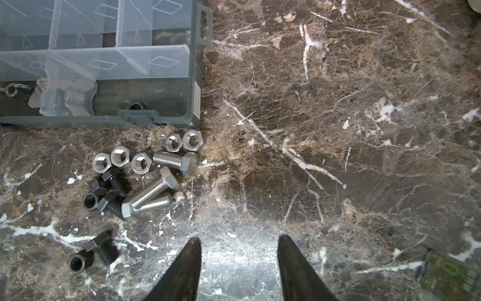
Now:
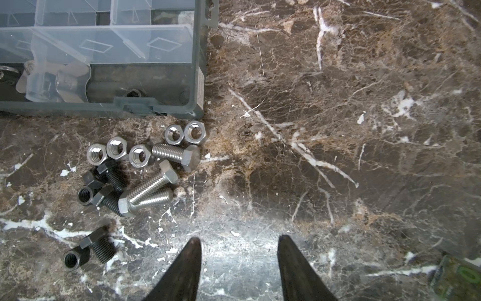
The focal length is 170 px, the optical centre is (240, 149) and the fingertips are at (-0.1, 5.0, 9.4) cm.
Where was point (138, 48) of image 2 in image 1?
[140, 65]
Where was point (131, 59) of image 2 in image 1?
[133, 74]
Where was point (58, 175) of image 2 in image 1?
[65, 183]
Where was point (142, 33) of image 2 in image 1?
[144, 52]
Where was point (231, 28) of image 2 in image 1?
[225, 44]
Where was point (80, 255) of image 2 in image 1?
[85, 259]
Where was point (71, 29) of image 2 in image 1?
[81, 51]
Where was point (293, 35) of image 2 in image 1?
[282, 49]
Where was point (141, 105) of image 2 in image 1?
[143, 116]
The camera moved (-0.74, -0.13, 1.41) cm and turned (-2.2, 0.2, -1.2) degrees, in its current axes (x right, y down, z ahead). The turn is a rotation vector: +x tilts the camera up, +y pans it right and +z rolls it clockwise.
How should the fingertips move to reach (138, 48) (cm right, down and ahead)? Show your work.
Match in image 1: (140, 65)
Lens distortion: small
Without the rotation = (140, 65) rotated by (2.2, -0.2, 1.2) degrees = (139, 54)
Shift in y = 54 - 48 = 6 px, too small to triangulate
Depth: about 17.5 cm
Right of the camera: about -10.6 cm
Down from the camera: about -9.8 cm
From the fingertips = (right, down, depth) - fingertips = (-10.6, -9.8, 17.5) - (-0.1, 5.0, 9.4) = (-10.5, -14.8, 8.1) cm
If I closed now, would that point be between the fingertips? no
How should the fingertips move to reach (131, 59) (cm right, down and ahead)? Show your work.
Match in image 1: (133, 74)
Lens distortion: small
Without the rotation = (133, 74) rotated by (2.2, -0.2, 1.2) degrees = (132, 64)
Shift in y = 64 - 59 = 5 px, too small to triangulate
Depth: about 19.5 cm
Right of the camera: about -12.6 cm
Down from the camera: about -9.7 cm
From the fingertips = (right, down, depth) - fingertips = (-12.6, -9.7, 19.5) - (-0.1, 5.0, 9.4) = (-12.5, -14.7, 10.1) cm
If I closed now, would that point be between the fingertips? no
